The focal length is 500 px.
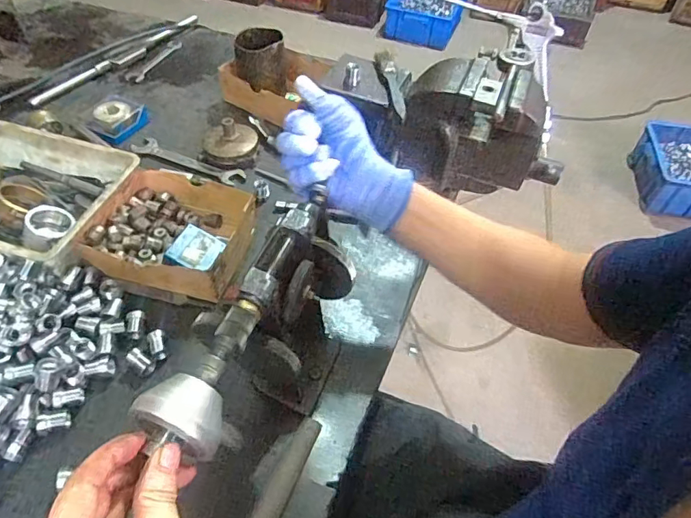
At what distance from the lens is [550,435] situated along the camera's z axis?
3.595 feet

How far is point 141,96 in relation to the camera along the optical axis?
0.779 metres

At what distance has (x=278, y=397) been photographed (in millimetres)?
465

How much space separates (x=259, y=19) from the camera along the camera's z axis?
8.144 ft

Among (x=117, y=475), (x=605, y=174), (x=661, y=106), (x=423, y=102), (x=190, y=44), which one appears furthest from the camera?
(x=661, y=106)

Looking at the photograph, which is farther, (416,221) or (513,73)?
(513,73)

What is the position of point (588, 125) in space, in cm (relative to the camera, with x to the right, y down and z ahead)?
(93.8, -51.8, 191.0)

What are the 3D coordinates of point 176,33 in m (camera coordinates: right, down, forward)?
(-0.322, -0.432, 0.912)

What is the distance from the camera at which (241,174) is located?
26.38 inches

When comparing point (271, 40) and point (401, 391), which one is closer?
point (271, 40)

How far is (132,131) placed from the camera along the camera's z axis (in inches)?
27.99

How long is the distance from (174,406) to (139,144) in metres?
0.529

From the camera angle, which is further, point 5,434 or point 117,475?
point 5,434

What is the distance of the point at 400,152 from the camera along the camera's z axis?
65.9cm

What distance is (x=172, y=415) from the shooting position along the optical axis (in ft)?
0.884

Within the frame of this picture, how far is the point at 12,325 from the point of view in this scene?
0.454m

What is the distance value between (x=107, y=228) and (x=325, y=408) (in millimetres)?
309

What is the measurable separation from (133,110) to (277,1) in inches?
79.14

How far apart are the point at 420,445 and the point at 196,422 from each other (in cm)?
34.0

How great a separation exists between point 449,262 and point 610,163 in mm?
1562

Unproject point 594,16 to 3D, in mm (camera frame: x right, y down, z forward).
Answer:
(1225, -1197, 2405)

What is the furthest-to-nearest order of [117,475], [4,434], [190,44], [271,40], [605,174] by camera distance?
[605,174] > [190,44] > [271,40] > [4,434] > [117,475]

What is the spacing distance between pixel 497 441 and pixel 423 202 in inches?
32.34
